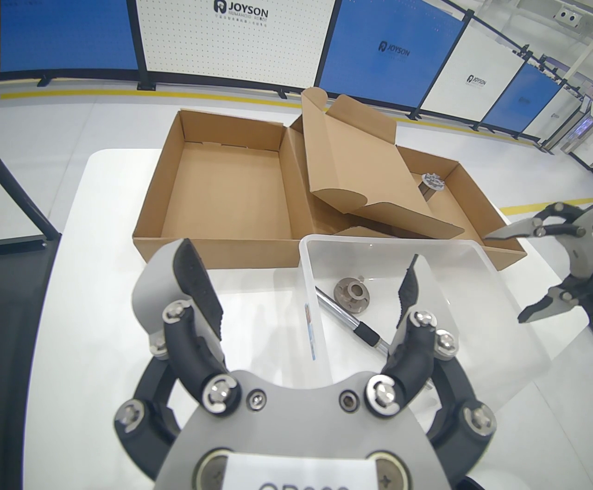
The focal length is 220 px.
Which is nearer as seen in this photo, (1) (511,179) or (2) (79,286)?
(2) (79,286)

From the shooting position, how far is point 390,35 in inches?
68.79

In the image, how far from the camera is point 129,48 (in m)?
1.409

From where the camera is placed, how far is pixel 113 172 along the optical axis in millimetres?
398

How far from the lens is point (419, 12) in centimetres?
162.5

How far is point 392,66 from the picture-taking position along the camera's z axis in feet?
6.461

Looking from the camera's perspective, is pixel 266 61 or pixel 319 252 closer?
pixel 319 252

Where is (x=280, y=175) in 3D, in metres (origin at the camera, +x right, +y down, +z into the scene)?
(-0.020, -0.157, 0.486)

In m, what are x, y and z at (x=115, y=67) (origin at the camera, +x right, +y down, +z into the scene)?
(-1.269, -1.296, 1.480)

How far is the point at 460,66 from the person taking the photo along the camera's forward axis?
2.112 m

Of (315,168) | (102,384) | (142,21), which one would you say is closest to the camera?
(102,384)

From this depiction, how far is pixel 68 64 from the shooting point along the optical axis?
1.365m

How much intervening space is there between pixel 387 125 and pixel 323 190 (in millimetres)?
365

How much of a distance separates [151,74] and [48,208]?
50.98 inches

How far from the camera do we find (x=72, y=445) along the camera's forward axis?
0.668ft

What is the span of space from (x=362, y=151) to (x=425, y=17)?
2.314m

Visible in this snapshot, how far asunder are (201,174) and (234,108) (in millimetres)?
1696

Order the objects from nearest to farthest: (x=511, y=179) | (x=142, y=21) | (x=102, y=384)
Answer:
1. (x=102, y=384)
2. (x=142, y=21)
3. (x=511, y=179)

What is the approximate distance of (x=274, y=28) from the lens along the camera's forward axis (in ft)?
5.097

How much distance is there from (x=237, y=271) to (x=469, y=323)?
379 mm

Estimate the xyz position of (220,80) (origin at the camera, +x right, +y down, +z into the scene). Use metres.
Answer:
(-0.569, -1.370, 1.771)

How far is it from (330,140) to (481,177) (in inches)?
100.93

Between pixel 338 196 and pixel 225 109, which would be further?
pixel 225 109
